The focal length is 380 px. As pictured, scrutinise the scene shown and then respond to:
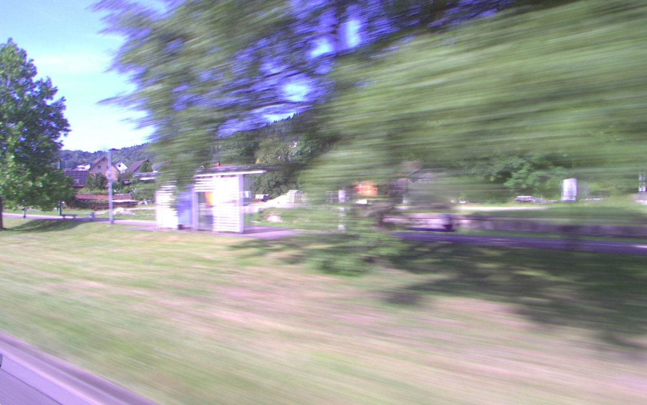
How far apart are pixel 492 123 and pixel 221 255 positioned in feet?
33.7

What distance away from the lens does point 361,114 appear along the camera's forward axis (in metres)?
3.50

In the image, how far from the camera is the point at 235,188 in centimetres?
1643

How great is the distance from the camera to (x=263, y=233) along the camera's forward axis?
53.7 ft

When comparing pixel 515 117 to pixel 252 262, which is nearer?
pixel 515 117

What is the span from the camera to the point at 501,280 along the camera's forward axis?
26.1 ft

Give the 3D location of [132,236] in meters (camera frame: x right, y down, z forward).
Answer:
(-8.69, 1.50, 17.69)

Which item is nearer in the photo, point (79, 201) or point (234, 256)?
point (234, 256)

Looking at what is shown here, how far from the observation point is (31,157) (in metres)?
30.0

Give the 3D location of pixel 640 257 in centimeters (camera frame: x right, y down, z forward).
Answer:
(796, 132, 919)

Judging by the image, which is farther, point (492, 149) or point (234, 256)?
point (234, 256)

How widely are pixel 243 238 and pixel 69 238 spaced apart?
34.5ft

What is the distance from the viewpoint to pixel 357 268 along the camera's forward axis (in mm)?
8215

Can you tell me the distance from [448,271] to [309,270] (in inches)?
128

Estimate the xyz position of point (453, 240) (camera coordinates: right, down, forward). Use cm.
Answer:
(441, 125, 1272)

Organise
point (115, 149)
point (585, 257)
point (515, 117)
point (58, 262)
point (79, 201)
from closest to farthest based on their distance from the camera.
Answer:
point (515, 117)
point (585, 257)
point (58, 262)
point (115, 149)
point (79, 201)

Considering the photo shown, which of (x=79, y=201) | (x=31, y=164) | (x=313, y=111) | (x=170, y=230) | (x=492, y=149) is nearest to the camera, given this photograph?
(x=492, y=149)

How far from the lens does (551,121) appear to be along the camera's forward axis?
2262 mm

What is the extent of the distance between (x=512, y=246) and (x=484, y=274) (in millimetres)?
3643

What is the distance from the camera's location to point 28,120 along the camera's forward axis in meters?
23.6

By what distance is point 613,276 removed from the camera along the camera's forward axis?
7965 millimetres

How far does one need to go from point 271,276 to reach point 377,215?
286 cm

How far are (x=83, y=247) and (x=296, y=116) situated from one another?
10.7m
